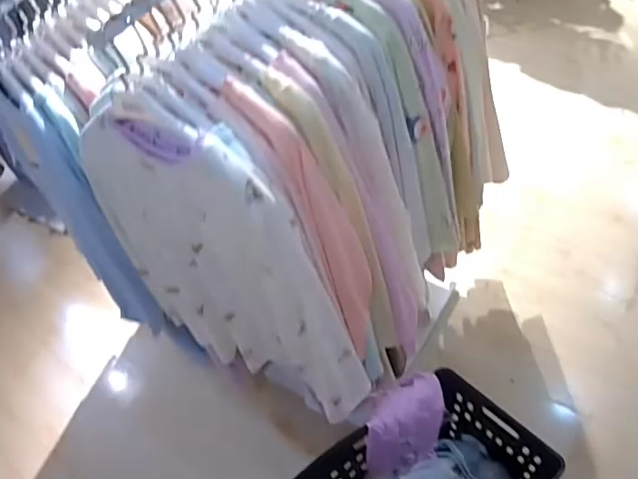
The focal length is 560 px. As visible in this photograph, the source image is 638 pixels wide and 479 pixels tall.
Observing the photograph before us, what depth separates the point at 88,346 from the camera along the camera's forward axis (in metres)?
1.877

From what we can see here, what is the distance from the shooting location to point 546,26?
2.548 m

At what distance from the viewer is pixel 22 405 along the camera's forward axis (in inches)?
71.57

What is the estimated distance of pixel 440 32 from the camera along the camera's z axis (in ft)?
3.197

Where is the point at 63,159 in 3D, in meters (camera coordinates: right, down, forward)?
(-0.465, -0.149, 0.938)

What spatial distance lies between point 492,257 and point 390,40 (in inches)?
45.11

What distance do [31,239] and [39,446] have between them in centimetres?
93.7

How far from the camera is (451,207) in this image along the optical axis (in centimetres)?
116.8

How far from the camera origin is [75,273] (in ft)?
6.773

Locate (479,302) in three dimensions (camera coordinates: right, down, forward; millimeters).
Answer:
(519, 201, 1752)

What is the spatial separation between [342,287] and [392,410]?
0.332 m

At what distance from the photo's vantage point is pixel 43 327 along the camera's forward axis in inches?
77.03

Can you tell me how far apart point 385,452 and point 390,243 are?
0.465 m

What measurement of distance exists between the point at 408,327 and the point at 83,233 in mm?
708

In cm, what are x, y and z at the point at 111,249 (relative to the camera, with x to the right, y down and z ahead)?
(-43.0, 1.9, 110.2)

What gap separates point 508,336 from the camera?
1646mm

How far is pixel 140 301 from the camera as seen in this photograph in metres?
1.199
